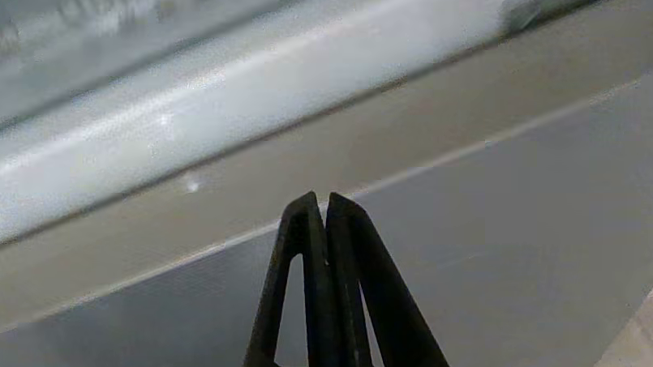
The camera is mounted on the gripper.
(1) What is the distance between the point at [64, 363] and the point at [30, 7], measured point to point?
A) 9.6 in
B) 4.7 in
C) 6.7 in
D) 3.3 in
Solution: A)
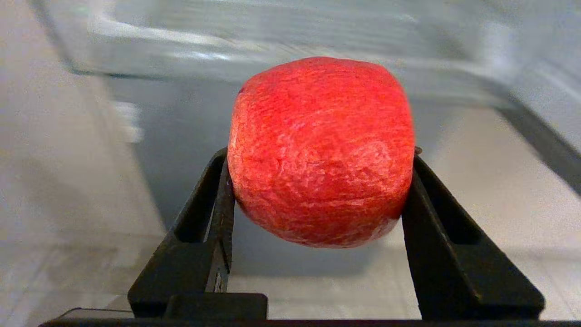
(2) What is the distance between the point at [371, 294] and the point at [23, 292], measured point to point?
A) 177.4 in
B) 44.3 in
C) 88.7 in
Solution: B)
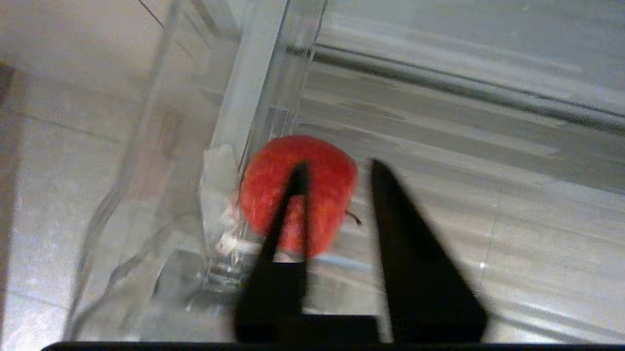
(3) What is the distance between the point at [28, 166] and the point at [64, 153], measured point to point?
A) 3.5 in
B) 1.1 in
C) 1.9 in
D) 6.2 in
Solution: D)
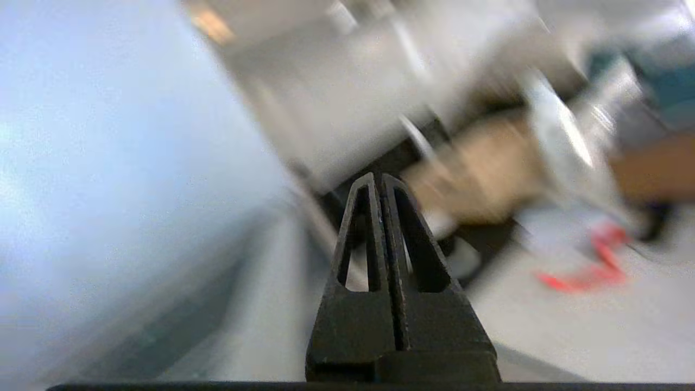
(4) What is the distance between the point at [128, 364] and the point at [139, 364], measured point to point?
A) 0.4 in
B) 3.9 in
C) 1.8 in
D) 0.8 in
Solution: D)
